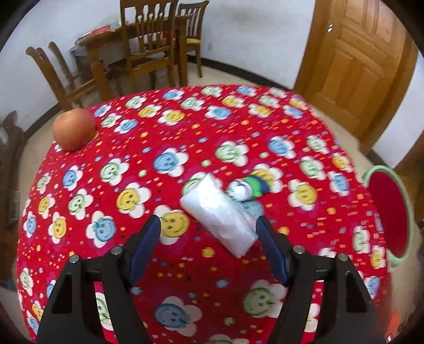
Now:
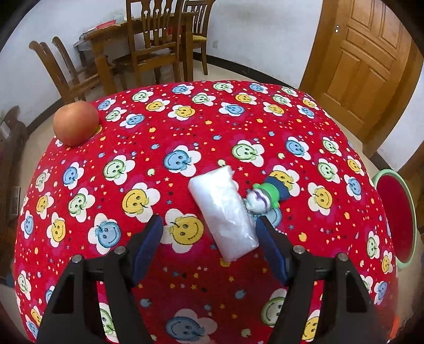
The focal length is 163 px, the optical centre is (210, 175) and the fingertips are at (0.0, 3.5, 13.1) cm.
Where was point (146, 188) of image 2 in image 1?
[138, 187]
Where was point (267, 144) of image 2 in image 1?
[250, 144]
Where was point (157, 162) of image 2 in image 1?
[148, 164]
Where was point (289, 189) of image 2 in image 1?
[270, 186]
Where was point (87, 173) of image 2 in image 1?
[85, 176]
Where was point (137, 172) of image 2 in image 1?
[130, 174]
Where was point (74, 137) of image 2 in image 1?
[72, 143]
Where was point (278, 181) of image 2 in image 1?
[260, 179]
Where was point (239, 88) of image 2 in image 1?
[227, 92]
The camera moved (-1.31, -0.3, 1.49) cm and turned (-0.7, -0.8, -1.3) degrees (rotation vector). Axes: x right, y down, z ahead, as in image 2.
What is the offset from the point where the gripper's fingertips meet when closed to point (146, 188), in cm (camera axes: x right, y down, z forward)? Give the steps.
Match in image 1: (138, 187)
Lens distortion: small
Without the rotation = (138, 187) rotated by (0.7, 0.8, 1.3) degrees = (141, 183)
Parallax in x = 141 - 146 = -5 px, too small to triangulate
Depth by eye: about 14.7 cm
Right of the camera: about -6.0 cm
Down from the camera: about 1.3 cm
From the fingertips = (right, down, depth) - fingertips = (-6.0, 1.3, 14.7) - (0.0, 3.5, 13.1) = (-6.0, -2.2, 1.6) cm
Would the fingertips close on that exact spot? no
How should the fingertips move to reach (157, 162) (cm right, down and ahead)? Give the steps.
Match in image 1: (148, 164)
Lens distortion: small
Without the rotation = (148, 164) rotated by (0.7, 0.8, 1.3) degrees = (151, 161)
Parallax in x = 151 - 157 = -6 px, too small to triangulate
Depth by eye: about 16.5 cm
Right of the camera = (x - centre x) * depth / focal length = (157 - 210) * 16.5 / 163 = -5.4 cm
Down from the camera = (y - centre y) * depth / focal length = (162 - 175) * 16.5 / 163 = -1.3 cm
From the fingertips = (right, down, depth) - fingertips = (-5.4, -1.3, 16.5) - (0.0, 3.5, 13.1) = (-5.4, -4.8, 3.4) cm
Would the fingertips close on that exact spot? no
